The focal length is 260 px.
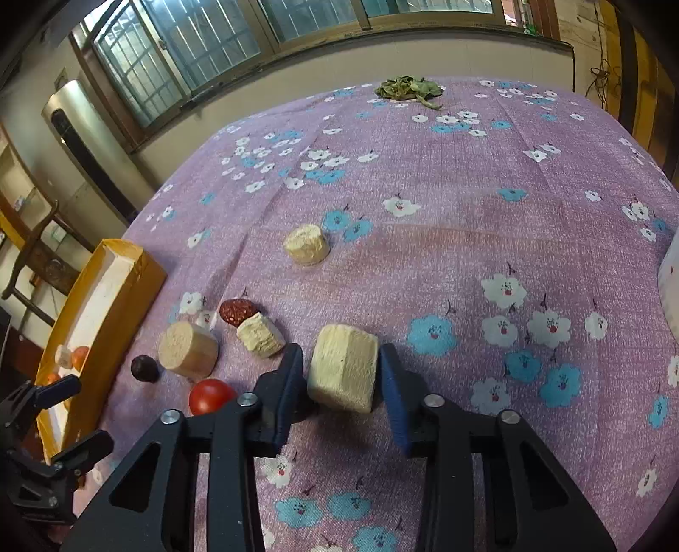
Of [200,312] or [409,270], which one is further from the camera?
[200,312]

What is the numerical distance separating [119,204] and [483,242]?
2041 millimetres

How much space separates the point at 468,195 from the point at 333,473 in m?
0.20

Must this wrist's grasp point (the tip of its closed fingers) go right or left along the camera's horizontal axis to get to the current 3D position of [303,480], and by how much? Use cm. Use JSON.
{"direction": "left", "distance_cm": 1.8}

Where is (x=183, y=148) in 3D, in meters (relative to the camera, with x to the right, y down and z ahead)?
(-0.998, -0.877, 1.316)

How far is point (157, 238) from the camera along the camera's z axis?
0.31 meters

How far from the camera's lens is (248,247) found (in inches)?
8.04

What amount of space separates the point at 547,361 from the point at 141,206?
211.8 cm

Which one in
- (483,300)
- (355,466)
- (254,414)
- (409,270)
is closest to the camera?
(254,414)

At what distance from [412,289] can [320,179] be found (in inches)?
5.97

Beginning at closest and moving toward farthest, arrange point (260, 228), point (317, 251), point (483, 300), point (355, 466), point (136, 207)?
point (355, 466)
point (483, 300)
point (317, 251)
point (260, 228)
point (136, 207)

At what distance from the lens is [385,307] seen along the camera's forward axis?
14.1cm

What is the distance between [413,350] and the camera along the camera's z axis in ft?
0.41

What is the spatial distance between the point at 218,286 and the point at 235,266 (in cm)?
2.2

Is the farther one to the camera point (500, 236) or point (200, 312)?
point (200, 312)

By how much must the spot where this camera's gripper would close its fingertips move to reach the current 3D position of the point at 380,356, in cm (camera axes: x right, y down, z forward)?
(1.8, -0.4, -1.7)

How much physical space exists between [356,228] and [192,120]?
158.5cm

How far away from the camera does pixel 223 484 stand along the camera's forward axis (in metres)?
0.04

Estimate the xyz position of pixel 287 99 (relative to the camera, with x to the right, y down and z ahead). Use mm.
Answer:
(-234, -872, 997)

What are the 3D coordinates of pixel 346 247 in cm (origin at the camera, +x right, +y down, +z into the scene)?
(0.6, -2.4, 17.3)

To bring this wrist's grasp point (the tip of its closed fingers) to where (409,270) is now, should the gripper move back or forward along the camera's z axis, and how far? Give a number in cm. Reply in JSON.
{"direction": "forward", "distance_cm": 2.0}

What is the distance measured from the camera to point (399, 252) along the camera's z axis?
158 mm

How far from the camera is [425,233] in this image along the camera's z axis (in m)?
0.16

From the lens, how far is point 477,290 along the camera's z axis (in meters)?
0.13

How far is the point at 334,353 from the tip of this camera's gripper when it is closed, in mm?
25

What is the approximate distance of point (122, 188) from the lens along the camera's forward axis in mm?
1254

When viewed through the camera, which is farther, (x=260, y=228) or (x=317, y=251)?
(x=260, y=228)
